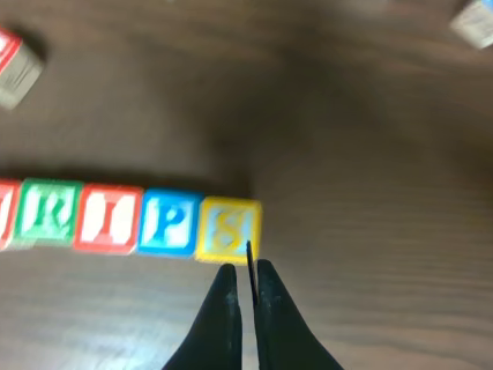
What's the grasp width for the red-faced cube located at 109,202 (centimeters)? No need to be exact.
Answer: Close to 3 cm.
Camera-to-red-faced cube located at 109,202 range (centimeters)? No need to be exact.
Answer: About 19 cm.
